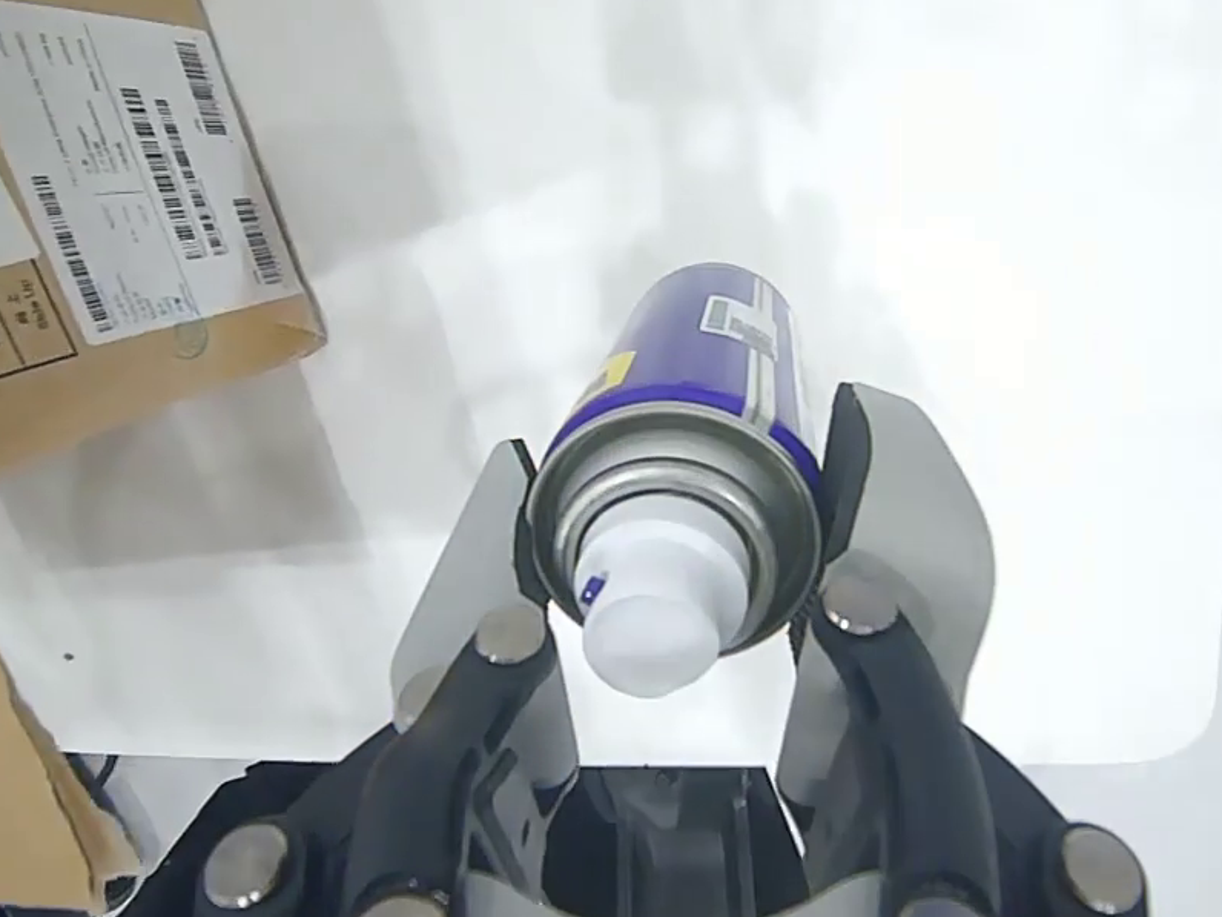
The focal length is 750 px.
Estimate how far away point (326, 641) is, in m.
0.366
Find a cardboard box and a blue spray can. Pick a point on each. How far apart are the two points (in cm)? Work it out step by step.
Cardboard box: at (16, 235), depth ≈ 19.6 cm
Blue spray can: at (677, 483), depth ≈ 9.9 cm
Gap in the image plane ≈ 19.8 cm
Depth gap = 19.6 - 9.9 = 9.7 cm
Distance = √(gap in the image plane² + depth gap²) = √(19.8² + 9.7²) = 22.0 cm
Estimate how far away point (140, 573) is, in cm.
37.1
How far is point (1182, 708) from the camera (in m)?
0.281
